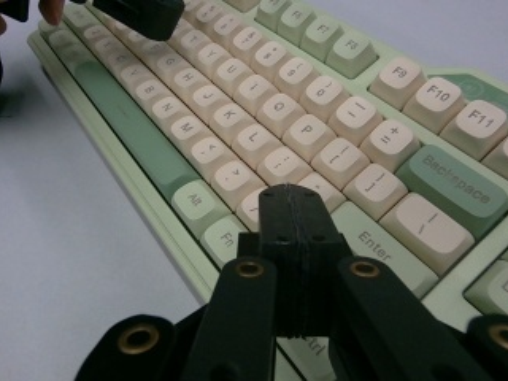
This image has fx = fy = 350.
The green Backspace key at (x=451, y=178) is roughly 0.018 m across.
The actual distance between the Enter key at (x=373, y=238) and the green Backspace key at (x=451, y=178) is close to 0.037 m.
